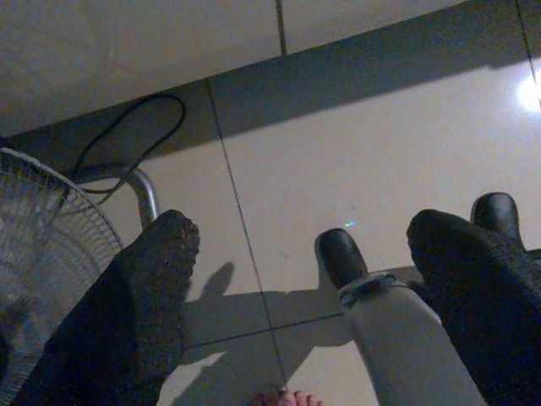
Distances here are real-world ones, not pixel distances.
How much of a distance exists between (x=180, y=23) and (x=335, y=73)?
1.026 feet

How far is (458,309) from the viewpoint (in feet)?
0.26

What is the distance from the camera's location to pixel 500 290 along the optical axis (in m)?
0.07

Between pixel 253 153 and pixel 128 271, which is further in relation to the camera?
pixel 253 153

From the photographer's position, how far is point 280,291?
2.088ft

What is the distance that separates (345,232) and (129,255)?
0.57 meters

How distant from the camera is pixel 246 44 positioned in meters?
0.47

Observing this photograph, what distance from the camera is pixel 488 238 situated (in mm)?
76

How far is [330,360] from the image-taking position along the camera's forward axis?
633 mm

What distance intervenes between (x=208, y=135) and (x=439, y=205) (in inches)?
17.15

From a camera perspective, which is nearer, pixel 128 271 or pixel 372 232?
pixel 128 271

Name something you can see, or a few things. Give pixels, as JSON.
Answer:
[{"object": "wire-grille floor fan", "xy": [46, 254]}]

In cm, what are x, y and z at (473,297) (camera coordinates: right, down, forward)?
(4.3, 2.0, 7.3)

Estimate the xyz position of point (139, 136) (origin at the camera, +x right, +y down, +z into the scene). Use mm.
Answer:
(-251, -124, 634)

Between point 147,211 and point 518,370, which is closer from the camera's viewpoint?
point 518,370

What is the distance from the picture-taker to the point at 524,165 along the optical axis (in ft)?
1.93

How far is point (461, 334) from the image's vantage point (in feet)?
0.25

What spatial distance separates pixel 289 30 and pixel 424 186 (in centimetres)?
35.3
